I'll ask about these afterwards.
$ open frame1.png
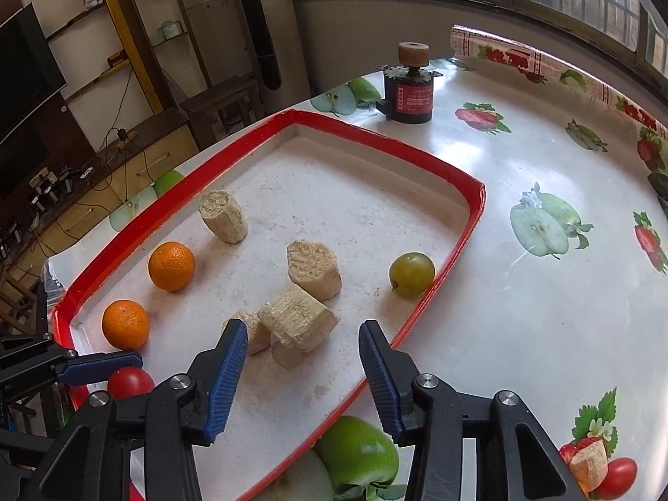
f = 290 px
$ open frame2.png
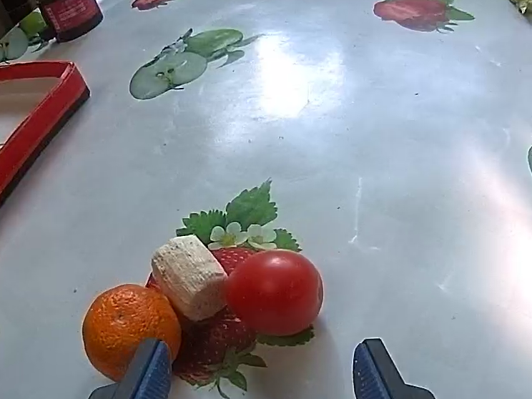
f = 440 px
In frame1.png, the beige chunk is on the left.
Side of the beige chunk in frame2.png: left.
